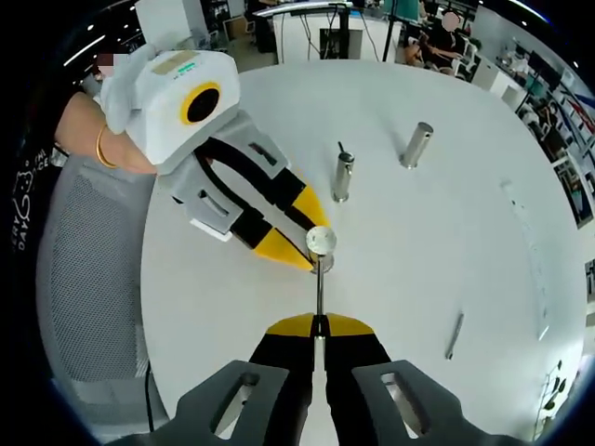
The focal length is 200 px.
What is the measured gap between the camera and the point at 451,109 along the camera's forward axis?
0.962ft

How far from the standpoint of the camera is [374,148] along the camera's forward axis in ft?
0.778

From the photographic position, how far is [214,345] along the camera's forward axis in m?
0.153

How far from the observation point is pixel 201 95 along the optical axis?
0.070 m

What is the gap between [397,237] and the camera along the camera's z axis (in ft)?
0.622

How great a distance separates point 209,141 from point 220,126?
14 millimetres

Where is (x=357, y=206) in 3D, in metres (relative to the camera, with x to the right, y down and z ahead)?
(0.050, -0.022, 0.204)

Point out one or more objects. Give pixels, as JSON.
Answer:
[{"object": "cotter pin", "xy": [318, 293]}]

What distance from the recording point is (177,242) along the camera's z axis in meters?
0.195

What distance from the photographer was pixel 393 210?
201 mm

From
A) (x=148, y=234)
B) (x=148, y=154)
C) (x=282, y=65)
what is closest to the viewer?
(x=148, y=154)

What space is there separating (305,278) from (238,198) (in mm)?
94

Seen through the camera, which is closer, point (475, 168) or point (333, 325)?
point (333, 325)

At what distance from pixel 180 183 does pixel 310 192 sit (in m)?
0.095

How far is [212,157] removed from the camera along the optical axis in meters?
0.138

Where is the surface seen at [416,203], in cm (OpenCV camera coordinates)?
(12.4, -2.8, 20.4)

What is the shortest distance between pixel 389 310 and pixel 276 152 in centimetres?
16.8

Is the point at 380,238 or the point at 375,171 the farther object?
the point at 375,171
